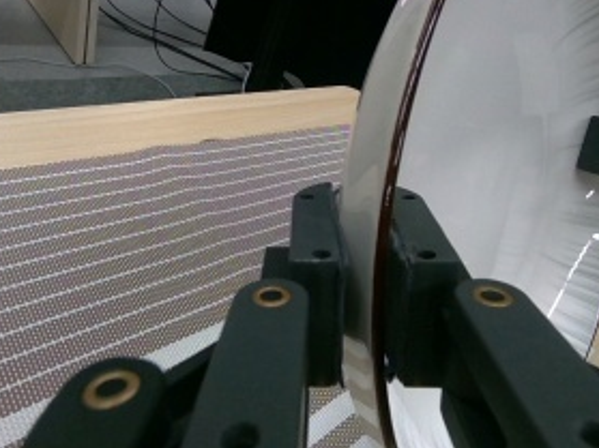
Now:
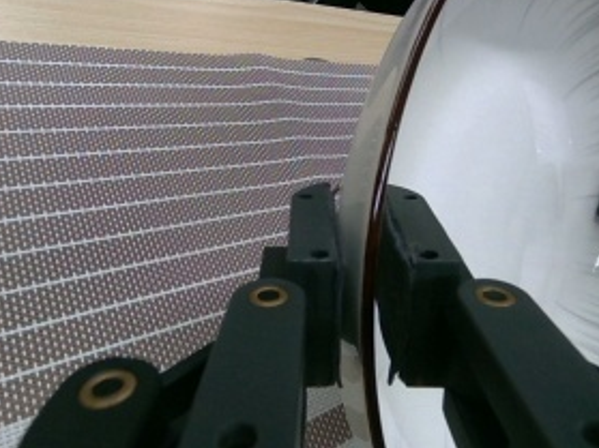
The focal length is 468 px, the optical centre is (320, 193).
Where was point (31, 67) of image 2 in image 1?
out of view
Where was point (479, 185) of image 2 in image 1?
hidden
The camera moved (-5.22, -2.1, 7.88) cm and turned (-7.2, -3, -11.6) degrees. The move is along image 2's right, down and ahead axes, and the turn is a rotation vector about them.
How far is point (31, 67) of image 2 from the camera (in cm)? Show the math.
In image 1: out of view, so can't triangulate
Depth by eye ~ 19.6 cm
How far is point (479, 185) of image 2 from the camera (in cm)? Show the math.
In image 1: hidden, so can't triangulate
Depth by eye ~ 17.4 cm
